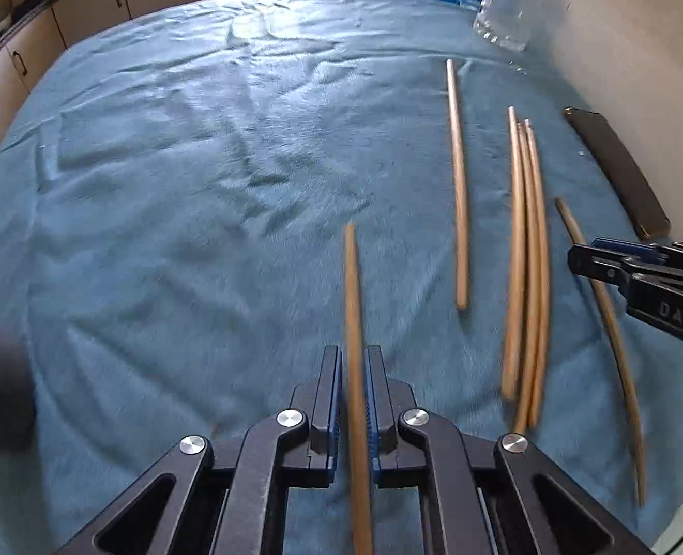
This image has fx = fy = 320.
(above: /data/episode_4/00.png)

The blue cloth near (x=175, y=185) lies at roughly 160 mm from the camera.
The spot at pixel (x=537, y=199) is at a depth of 181 mm.
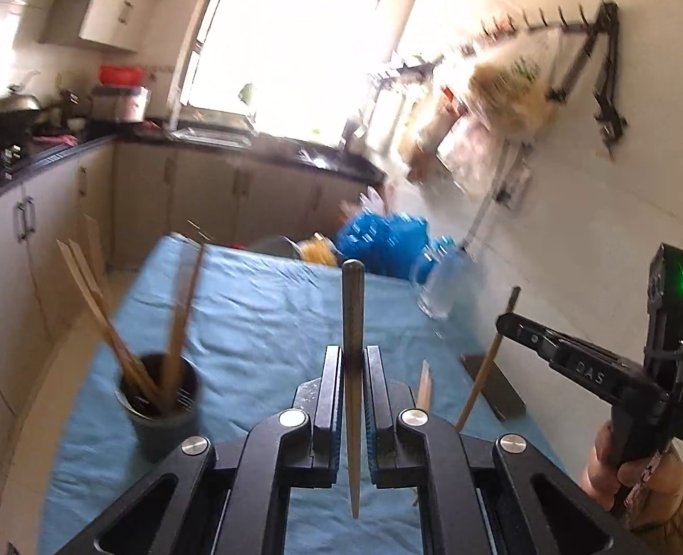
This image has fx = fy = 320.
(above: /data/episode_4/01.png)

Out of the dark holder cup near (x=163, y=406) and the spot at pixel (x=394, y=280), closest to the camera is the dark holder cup near (x=163, y=406).
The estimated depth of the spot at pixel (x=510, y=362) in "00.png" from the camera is 135 mm.
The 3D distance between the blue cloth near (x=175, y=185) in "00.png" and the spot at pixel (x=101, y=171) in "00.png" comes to 69 mm.
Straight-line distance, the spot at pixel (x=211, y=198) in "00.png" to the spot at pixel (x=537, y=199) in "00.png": 205 mm.
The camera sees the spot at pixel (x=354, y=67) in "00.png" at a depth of 220 mm.
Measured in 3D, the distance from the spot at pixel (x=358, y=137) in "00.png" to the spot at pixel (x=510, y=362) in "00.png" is 157 mm.
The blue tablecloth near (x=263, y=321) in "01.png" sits 521 mm from the camera.
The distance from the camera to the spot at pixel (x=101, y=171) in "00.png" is 160 mm.
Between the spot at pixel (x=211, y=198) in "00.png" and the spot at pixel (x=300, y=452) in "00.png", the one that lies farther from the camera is the spot at pixel (x=211, y=198) in "00.png".
